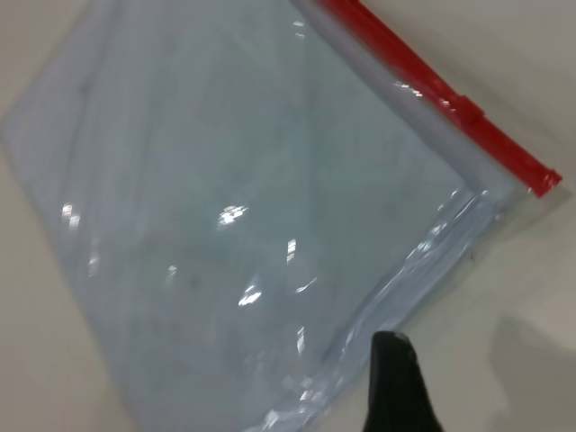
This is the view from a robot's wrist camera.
I need the actual distance from the spot at (429, 24) to the spot at (503, 206), not the on-screen one. (Unit: centimetres)
About 8.5 centimeters, straight-line.

Guess how far the spot at (316, 207) is from the lens. (Unit: centimetres)
24.9 centimeters or so.

Estimate the distance that separates the spot at (131, 157) and the spot at (285, 50). (Unit: centimetres)
11.2 centimeters

